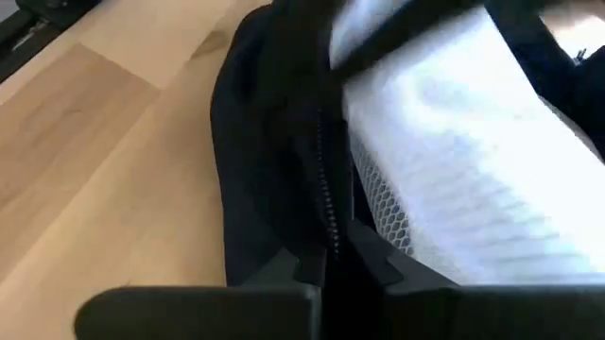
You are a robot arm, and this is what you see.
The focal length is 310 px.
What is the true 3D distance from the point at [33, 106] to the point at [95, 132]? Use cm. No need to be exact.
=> Approx. 3cm.
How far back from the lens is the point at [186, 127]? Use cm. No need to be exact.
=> Approx. 16cm.
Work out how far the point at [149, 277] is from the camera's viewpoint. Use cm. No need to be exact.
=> Approx. 13cm.
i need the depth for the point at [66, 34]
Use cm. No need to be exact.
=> Approx. 15cm.
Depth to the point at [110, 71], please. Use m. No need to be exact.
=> Approx. 0.15m.
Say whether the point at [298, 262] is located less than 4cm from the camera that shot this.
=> No.
